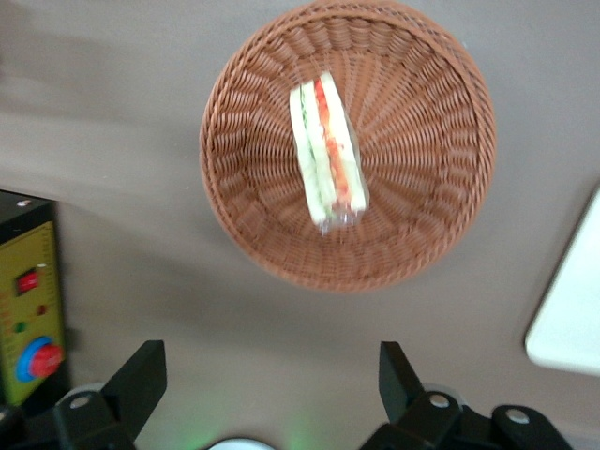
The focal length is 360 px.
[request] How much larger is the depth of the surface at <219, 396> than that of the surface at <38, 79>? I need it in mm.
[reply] About 162 millimeters
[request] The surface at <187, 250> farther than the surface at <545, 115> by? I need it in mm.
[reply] About 94 millimeters
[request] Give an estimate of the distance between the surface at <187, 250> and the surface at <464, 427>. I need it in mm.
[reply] About 427 millimeters
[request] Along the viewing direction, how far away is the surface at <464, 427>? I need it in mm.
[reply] About 98 millimeters
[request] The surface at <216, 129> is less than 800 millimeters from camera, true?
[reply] Yes
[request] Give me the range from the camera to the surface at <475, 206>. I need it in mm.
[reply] About 365 millimeters
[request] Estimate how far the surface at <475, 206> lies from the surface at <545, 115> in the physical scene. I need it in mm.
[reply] About 129 millimeters
